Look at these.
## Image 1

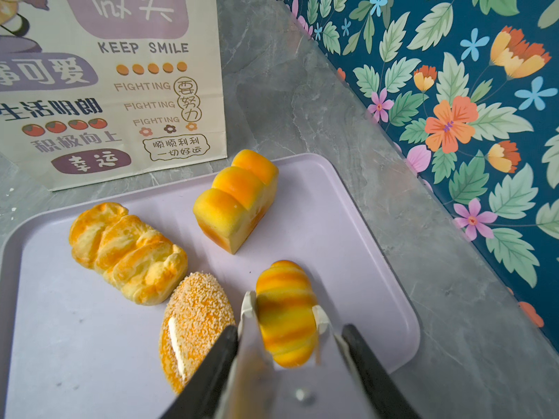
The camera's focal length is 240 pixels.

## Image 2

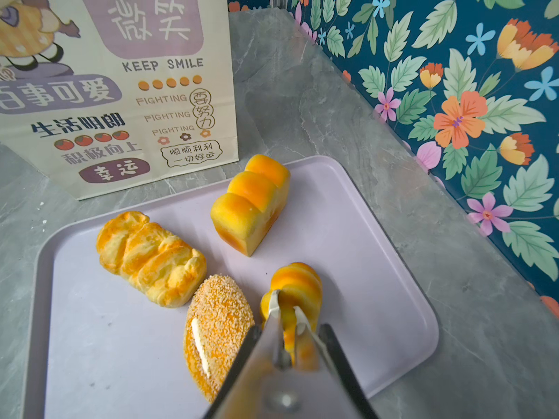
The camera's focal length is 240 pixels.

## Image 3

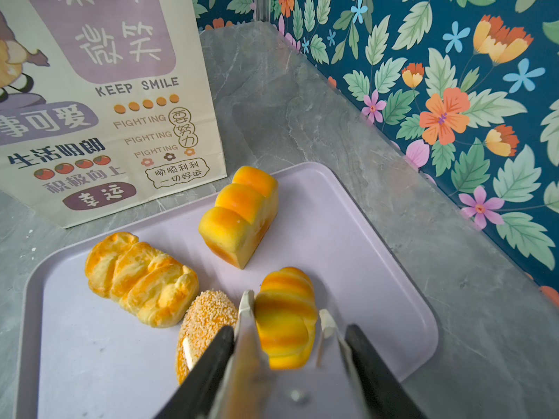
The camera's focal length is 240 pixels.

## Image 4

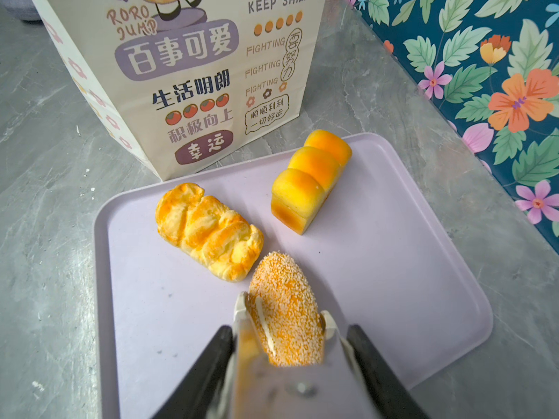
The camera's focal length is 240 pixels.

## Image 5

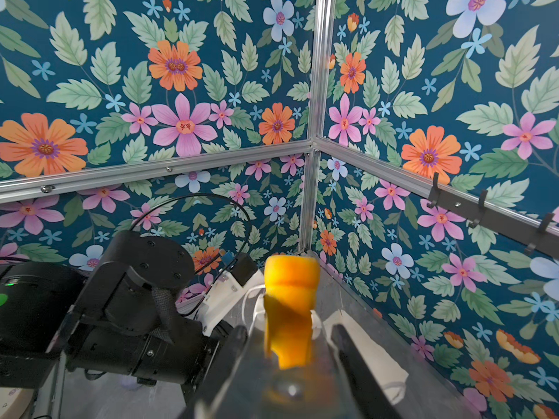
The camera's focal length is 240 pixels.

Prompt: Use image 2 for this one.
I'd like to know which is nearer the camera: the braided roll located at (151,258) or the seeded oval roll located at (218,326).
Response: the seeded oval roll

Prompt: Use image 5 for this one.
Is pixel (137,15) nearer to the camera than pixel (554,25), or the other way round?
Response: pixel (554,25)

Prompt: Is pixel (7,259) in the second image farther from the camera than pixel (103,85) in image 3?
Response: yes

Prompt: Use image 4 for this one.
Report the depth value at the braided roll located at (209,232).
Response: around 9.0 inches

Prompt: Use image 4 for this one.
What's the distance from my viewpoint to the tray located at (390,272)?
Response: around 10.9 inches

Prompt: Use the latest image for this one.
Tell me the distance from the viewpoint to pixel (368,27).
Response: around 20.4 inches

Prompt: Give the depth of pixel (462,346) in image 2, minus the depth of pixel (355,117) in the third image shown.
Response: -7.7 inches

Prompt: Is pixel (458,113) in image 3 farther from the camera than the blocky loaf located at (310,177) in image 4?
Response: yes

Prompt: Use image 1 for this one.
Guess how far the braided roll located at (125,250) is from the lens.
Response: around 8.8 inches

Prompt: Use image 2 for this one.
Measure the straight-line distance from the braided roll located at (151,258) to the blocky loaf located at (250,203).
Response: around 4.4 inches

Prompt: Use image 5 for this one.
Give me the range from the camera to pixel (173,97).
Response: around 19.7 inches

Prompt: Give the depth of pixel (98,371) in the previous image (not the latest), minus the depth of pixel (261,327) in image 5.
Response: 4.4 inches

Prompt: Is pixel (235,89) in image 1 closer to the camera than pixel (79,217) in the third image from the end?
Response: no

